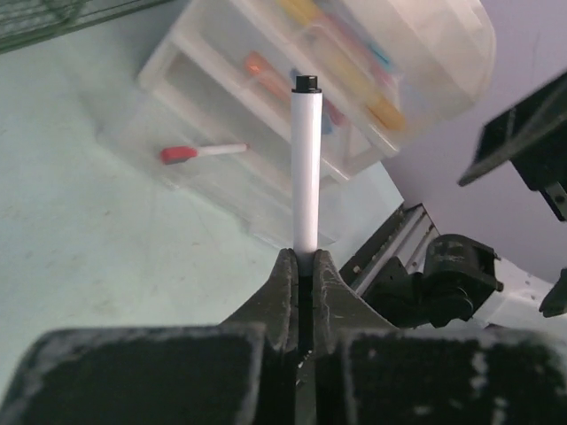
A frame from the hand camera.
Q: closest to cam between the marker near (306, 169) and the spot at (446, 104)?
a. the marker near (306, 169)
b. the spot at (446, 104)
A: a
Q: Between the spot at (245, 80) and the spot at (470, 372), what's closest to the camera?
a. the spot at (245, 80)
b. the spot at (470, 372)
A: b
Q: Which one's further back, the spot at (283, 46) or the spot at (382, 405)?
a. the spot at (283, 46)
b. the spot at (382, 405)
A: a
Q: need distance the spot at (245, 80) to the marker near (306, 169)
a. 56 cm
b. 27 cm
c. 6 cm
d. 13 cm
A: b
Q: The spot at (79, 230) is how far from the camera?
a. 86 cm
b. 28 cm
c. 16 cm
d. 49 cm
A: b
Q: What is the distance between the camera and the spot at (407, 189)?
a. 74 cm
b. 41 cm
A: a
